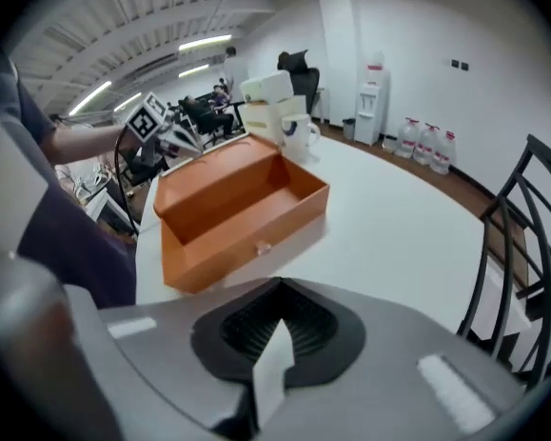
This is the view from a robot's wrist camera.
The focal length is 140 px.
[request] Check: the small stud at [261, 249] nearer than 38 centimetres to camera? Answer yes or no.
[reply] Yes
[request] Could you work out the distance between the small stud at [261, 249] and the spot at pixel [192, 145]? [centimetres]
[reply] 31.0
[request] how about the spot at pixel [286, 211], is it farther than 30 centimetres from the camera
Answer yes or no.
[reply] No
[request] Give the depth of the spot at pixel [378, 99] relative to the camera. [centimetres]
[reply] 122.6
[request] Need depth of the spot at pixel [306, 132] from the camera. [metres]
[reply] 0.319
